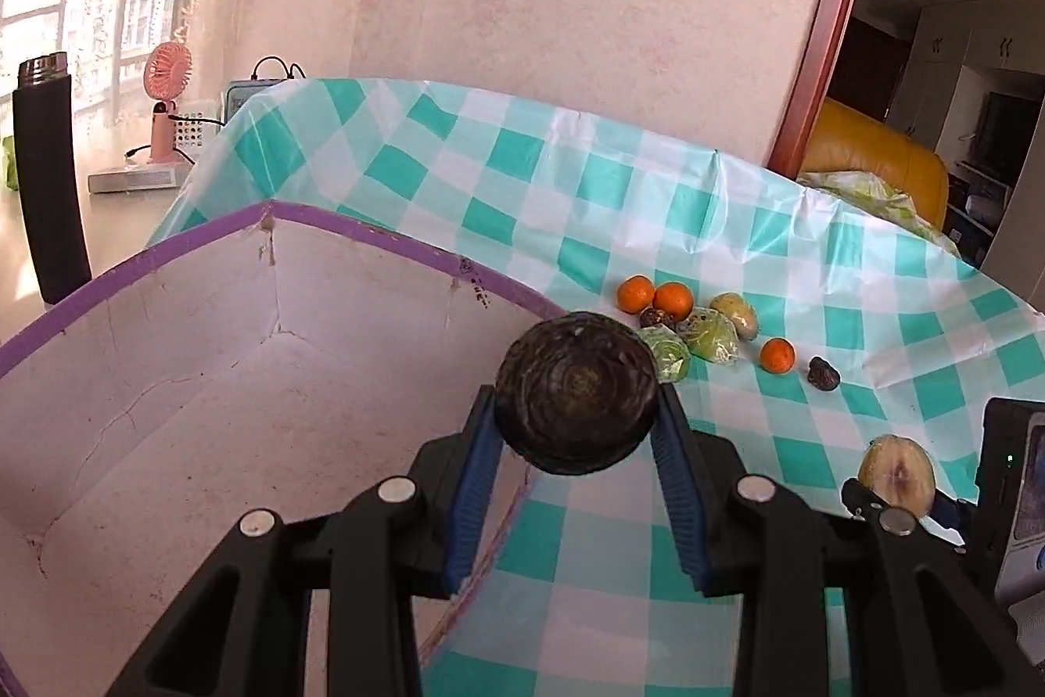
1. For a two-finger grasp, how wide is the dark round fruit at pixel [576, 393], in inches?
Approx. 1.5 inches.
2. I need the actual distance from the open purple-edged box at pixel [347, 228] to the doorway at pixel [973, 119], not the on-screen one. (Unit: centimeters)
Approx. 379.2 centimeters.
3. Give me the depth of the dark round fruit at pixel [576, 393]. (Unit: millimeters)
Approx. 109 millimeters.
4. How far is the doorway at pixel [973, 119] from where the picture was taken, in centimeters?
Approx. 241.6 centimeters.
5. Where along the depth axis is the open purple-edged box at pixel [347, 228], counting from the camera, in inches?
Approx. 11.8 inches.
